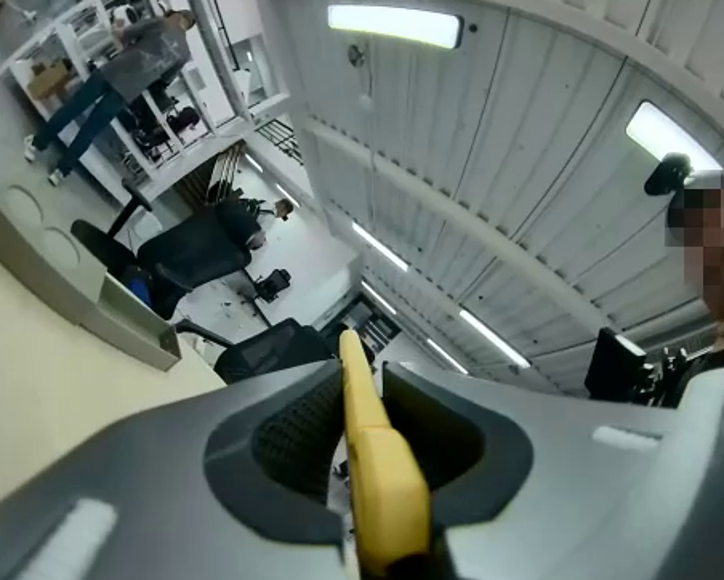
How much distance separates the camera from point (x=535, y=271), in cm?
207.1 cm
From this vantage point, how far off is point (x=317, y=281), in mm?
5783 mm
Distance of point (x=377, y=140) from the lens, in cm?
254.7 cm
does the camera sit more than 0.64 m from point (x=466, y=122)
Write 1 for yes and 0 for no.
1
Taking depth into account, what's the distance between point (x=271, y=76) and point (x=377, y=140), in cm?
803.4 cm
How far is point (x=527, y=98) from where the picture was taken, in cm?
109.1 cm
